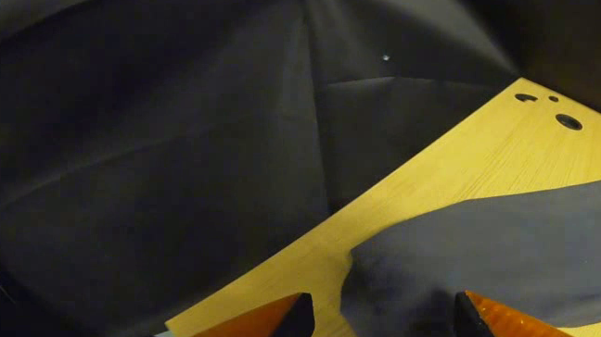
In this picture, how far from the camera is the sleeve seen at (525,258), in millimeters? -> 192 mm
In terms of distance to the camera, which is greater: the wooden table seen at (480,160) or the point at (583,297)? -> The wooden table seen at (480,160)
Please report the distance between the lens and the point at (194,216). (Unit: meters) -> 0.574 m
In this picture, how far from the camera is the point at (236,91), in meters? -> 0.501 m
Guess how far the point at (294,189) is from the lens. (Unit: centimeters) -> 67.0 cm
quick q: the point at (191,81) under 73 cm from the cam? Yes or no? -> Yes
